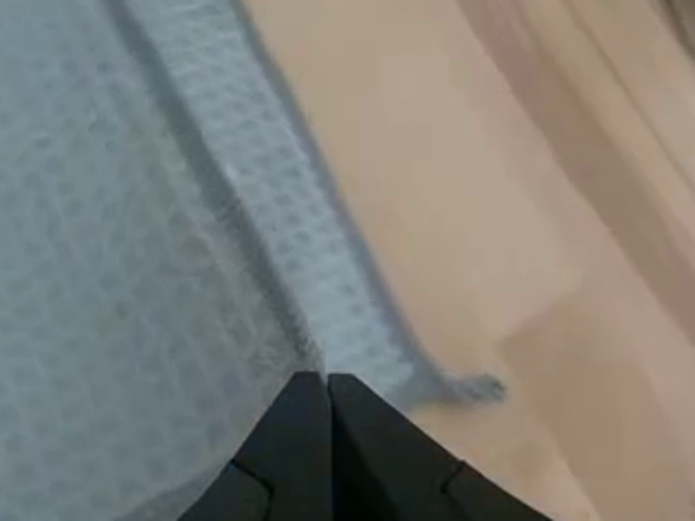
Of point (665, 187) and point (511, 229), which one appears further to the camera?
point (665, 187)

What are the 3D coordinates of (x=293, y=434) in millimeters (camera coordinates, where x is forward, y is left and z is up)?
(82, 6, -20)

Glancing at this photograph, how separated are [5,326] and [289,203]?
0.091 meters

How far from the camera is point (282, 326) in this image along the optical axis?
0.212 meters

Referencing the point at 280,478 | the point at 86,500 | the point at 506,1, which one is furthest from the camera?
the point at 506,1

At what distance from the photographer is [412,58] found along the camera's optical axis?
0.847 ft

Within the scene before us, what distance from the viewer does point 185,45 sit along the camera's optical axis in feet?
0.737

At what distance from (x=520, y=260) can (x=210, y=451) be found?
0.408 ft

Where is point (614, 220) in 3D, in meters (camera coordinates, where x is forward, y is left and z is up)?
(0.273, -0.097, 0.014)

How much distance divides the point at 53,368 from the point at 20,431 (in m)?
0.018

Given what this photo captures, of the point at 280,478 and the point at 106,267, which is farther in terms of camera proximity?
the point at 106,267

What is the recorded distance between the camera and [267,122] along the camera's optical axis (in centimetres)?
22.8

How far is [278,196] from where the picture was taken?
0.731 feet

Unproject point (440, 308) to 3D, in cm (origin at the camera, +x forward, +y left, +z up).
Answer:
(23.5, -2.9, -1.6)

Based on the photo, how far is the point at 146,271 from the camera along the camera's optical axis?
0.200 m

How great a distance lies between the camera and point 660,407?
0.846 feet

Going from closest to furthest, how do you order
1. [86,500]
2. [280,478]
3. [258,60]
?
[280,478]
[86,500]
[258,60]

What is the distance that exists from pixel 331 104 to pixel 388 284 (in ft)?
0.207

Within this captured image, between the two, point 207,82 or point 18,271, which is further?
point 207,82

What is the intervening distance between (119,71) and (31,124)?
32 millimetres

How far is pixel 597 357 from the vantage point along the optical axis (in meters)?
0.253

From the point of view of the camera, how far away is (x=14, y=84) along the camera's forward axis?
7.86 inches

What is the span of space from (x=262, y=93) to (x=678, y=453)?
0.612 ft
